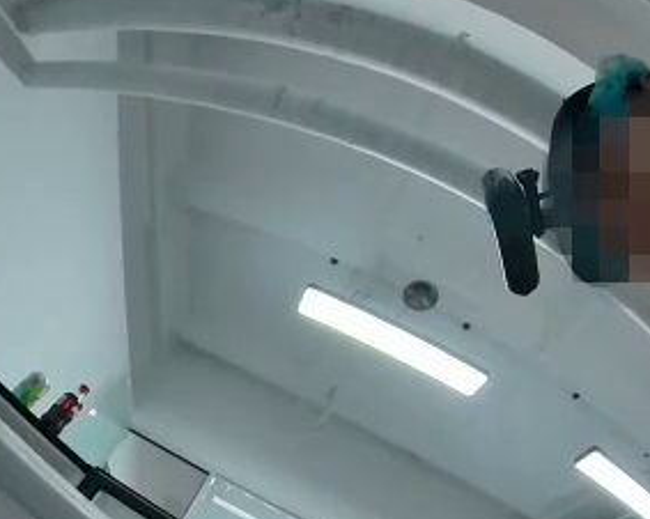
Need to know the nearer one: the surface at (336, 492) or the surface at (504, 508).
the surface at (336, 492)
the depth at the surface at (178, 304)? Roughly is fine.
3.0 meters
What depth would a depth sensor at the camera report for the surface at (3, 341)? Roughly is fine.
1.0 meters
camera to the surface at (439, 221) distance pls
Roughly is fine.
2.3 meters
